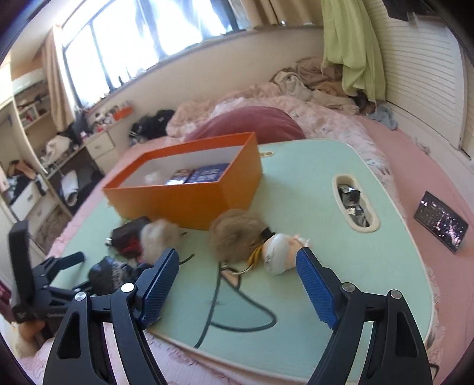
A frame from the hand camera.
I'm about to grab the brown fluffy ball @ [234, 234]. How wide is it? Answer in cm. 5.3
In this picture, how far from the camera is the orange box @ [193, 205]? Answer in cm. 18.9
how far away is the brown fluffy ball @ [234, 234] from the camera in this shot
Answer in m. 0.153
